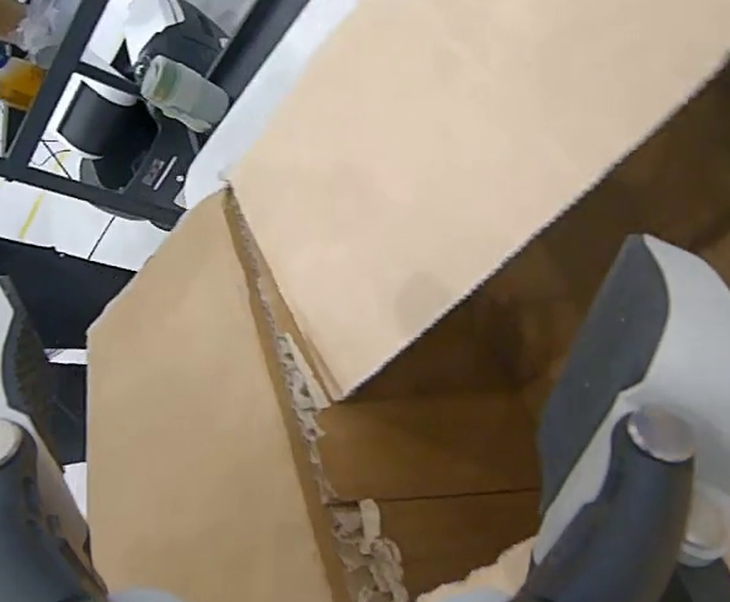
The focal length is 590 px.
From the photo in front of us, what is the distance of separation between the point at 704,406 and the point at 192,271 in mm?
220

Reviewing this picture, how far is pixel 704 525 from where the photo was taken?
8.1 cm

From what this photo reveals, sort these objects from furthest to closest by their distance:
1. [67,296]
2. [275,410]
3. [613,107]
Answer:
[67,296]
[275,410]
[613,107]

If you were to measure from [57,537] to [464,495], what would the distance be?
0.178m

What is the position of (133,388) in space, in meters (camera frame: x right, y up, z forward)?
(-0.107, -0.043, 0.271)

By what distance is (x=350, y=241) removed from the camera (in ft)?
0.702

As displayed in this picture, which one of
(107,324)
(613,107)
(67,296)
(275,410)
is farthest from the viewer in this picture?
(67,296)

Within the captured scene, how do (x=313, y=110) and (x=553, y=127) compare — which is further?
(x=313, y=110)

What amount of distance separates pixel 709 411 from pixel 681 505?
1.5 cm

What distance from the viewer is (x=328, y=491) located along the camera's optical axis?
0.193m

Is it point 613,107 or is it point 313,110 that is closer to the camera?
point 613,107

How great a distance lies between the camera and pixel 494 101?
0.177 m

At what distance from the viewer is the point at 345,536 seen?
186 mm

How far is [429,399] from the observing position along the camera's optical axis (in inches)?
9.91

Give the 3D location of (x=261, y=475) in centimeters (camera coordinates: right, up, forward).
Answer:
(-3.6, -6.0, 20.2)

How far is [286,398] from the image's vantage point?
0.208 metres

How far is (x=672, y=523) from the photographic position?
0.071m

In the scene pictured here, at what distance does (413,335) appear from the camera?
0.194 metres

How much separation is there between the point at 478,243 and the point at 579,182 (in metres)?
0.035

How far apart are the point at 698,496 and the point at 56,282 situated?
932 millimetres

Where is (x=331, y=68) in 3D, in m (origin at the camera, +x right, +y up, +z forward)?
(-0.015, 0.089, 0.229)

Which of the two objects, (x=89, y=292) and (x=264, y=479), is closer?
(x=264, y=479)

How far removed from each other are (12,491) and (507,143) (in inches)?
5.80
